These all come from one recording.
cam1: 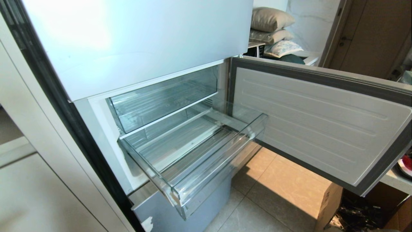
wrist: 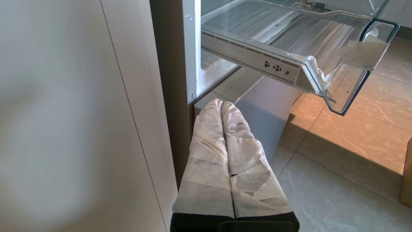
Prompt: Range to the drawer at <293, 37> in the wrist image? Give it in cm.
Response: 54.4

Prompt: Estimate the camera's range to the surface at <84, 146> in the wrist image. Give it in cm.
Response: 30.5

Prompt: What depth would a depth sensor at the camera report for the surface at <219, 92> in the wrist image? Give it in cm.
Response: 46.8

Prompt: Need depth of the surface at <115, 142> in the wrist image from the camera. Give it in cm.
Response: 35.1

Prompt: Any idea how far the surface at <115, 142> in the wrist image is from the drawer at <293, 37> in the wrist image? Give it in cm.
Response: 44.8

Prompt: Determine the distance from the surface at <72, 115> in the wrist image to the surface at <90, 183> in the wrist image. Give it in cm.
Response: 12.9

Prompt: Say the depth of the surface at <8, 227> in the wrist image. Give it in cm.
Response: 26.3

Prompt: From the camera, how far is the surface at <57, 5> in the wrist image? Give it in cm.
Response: 20.9

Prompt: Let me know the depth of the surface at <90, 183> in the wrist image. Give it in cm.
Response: 34.5

